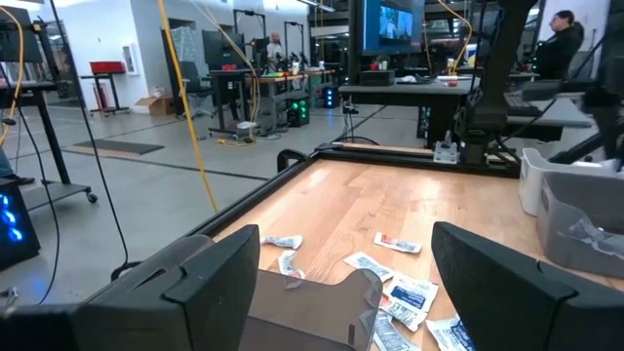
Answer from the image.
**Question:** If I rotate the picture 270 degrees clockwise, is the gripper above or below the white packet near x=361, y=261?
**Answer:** below

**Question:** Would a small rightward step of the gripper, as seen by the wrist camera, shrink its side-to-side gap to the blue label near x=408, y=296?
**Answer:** yes

